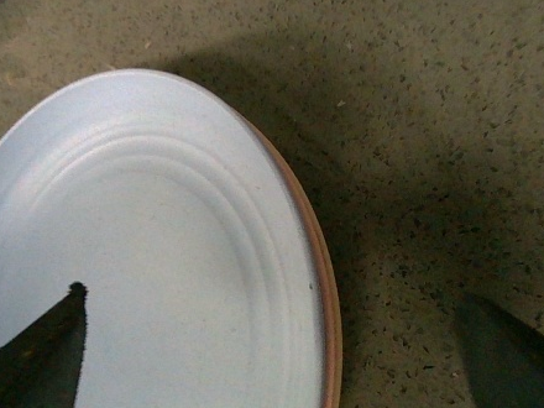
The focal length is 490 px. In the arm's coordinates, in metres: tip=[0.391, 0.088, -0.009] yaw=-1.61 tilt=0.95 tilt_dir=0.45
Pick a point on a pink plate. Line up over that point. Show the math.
Pink plate: at (323, 302)
Where the gripper would land: (382, 321)
Gap right in the image ≈ -0.007 m
Gap up in the image ≈ 0.005 m
Image right, in the arm's axes = (cos(yaw), sin(yaw)) = (cos(-1.61), sin(-1.61)) = (-0.039, -0.999)
Image up, in the arm's axes = (-sin(yaw), cos(yaw)) = (0.999, -0.039)
Move = gap right × image right + gap up × image up = -0.007 × (-0.039, -0.999) + 0.005 × (0.999, -0.039) = (0.005, 0.007) m
Target = tip + move = (0.391, 0.088) + (0.005, 0.007) = (0.396, 0.095) m
Length of the move = √(0.005² + 0.007²) = 0.009 m
Lined up before the move (within 0.02 m)? 0.009 < 0.02, so yes
